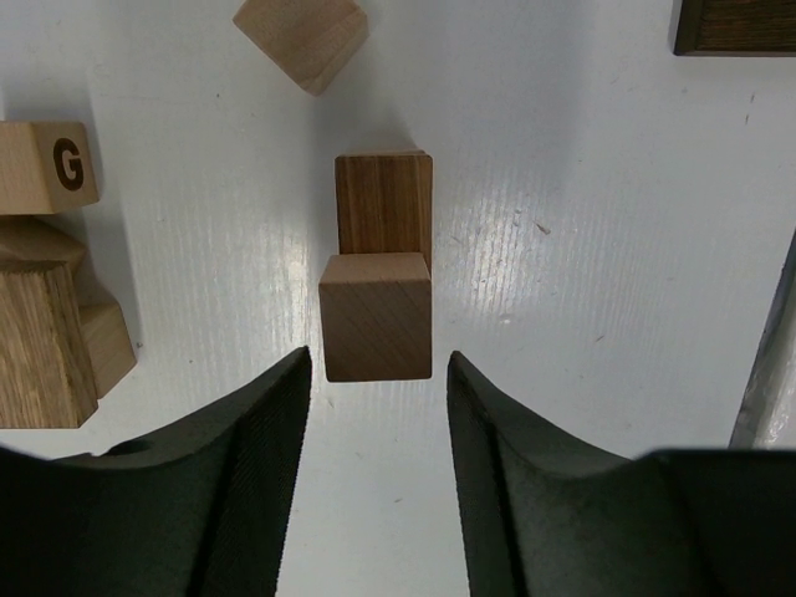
The approach depth from the fingertips to the coarse-grained block seen at (44, 342) is about 1.0 cm.
The horizontal offset in the image from the tool tip to the coarse-grained block seen at (44, 342) is 11.3 cm left.
Looking down the gripper's axis, the fingertips are behind the darker brown block seen at (383, 200) by 3.9 cm.
From the fingertips, the distance to the pale cube comes to 2.2 cm.
